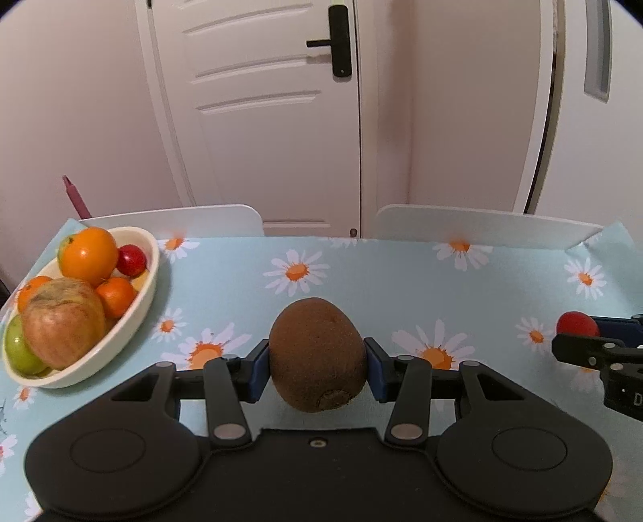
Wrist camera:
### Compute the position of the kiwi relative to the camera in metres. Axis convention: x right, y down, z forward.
(0.000, 0.033, 0.124)

